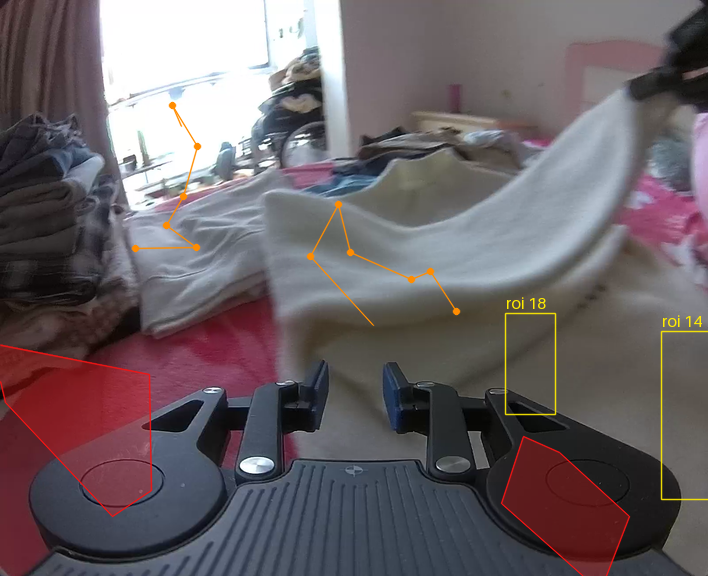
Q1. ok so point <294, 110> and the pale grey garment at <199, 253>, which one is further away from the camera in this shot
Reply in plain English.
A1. Point <294, 110>.

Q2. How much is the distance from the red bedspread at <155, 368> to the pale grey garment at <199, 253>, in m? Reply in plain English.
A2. About 0.17 metres, straight-line.

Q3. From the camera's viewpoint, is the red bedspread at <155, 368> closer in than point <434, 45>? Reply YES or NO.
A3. YES

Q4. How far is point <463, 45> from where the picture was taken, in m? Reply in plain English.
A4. I'd estimate 1.52 metres.

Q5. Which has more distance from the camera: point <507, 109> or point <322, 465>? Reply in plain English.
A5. Point <507, 109> is the farther one.

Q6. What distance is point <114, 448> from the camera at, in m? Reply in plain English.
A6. Looks like 0.06 metres.

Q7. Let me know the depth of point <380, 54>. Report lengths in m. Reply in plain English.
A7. Point <380, 54> sits about 1.47 metres away.

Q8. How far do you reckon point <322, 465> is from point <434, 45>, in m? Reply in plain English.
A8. 2.13 metres

